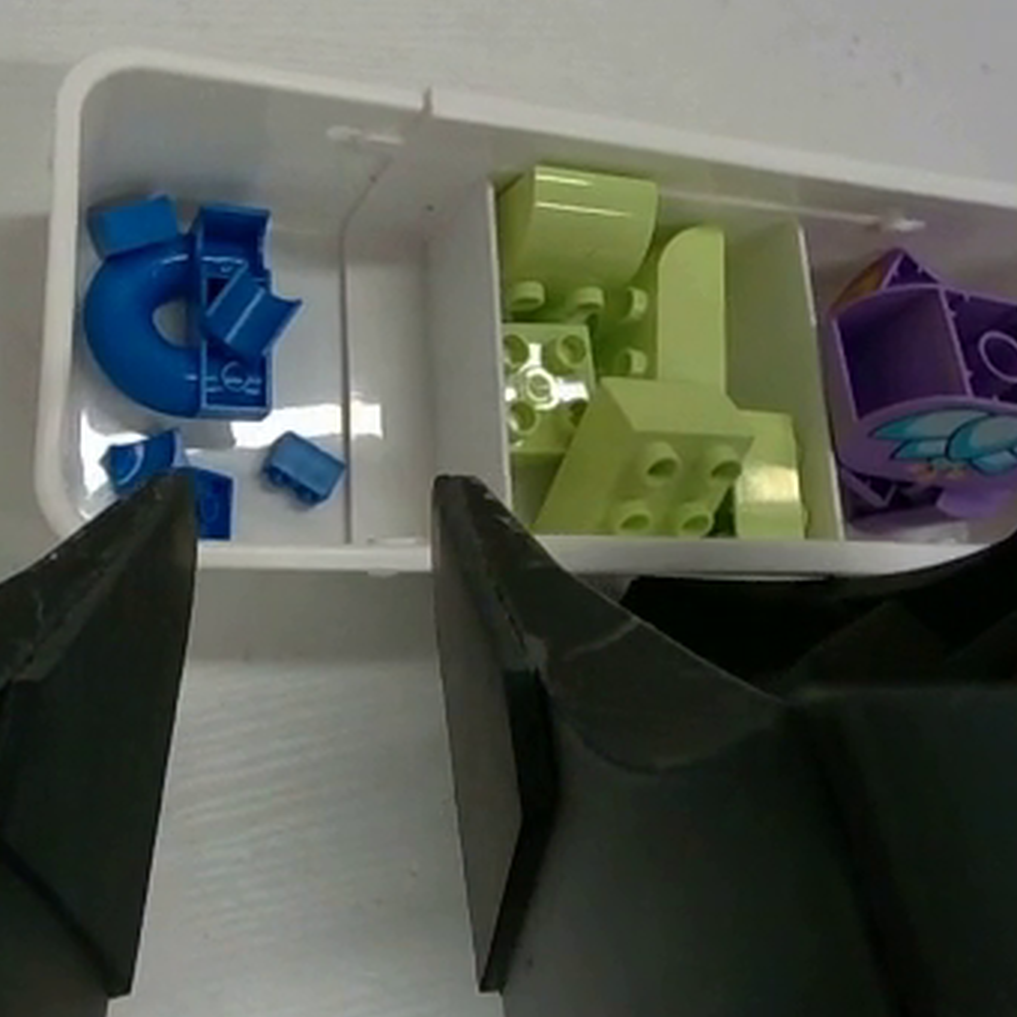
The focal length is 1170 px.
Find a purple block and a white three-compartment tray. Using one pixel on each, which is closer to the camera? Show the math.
Purple block: pixel (952, 387), depth ~ 25.8 cm
White three-compartment tray: pixel (249, 85), depth ~ 23.1 cm
Depths: 23.1 < 25.8
Closer to the camera: white three-compartment tray
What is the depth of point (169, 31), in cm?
29.5
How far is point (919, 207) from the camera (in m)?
0.29
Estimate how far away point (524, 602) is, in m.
0.10
